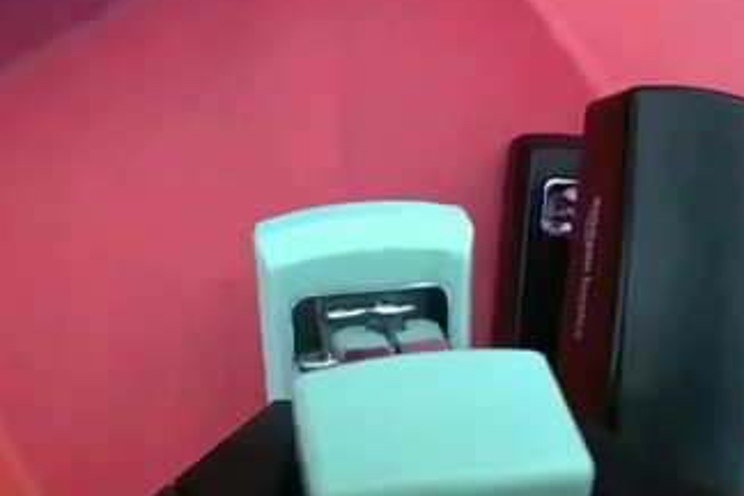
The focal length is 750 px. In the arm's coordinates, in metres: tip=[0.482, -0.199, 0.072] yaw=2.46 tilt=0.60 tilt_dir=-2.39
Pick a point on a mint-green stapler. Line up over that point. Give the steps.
Mint-green stapler: pixel (384, 414)
Spot straight below the gripper: (404, 418)
Offset right in the image ≈ -0.008 m
Offset up in the image ≈ -0.003 m
Image right, in the arm's axes = (cos(yaw), sin(yaw)) = (cos(2.46), sin(2.46)) = (-0.777, 0.630)
Image up, in the arm's axes = (-sin(yaw), cos(yaw)) = (-0.630, -0.777)
Move = offset right · image right + offset up · image up = -0.008 · (-0.777, 0.630) + (-0.003) · (-0.630, -0.777) = (0.008, -0.003) m
New position = tip + move = (0.482, -0.199) + (0.008, -0.003) = (0.490, -0.202) m
Distance to move = √(0.008² + (-0.003)²) = 0.009 m
Lined up already (within 0.02 m)? 0.009 < 0.02, so yes
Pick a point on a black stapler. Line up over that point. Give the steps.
Black stapler: pixel (673, 251)
Spot straight below the gripper: (404, 418)
Offset right in the image ≈ 0.048 m
Offset up in the image ≈ 0.028 m
Image right, in the arm's axes = (cos(yaw), sin(yaw)) = (cos(2.46), sin(2.46)) = (-0.777, 0.630)
Image up, in the arm's axes = (-sin(yaw), cos(yaw)) = (-0.630, -0.777)
Move = offset right · image right + offset up · image up = 0.048 · (-0.777, 0.630) + 0.028 · (-0.630, -0.777) = (-0.055, 0.008) m
New position = tip + move = (0.482, -0.199) + (-0.055, 0.008) = (0.427, -0.191) m
Distance to move = √((-0.055)² + 0.008²) = 0.056 m
Lined up already (within 0.02 m)? 0.056 ≥ 0.02, so no
